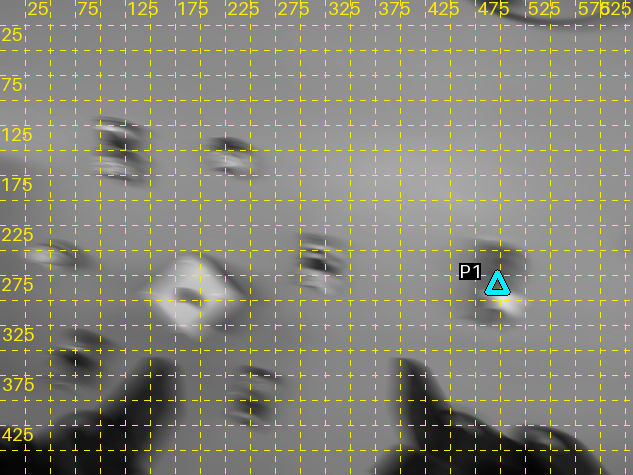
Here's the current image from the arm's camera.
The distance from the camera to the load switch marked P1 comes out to 535 mm.
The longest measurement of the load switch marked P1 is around 123 mm.
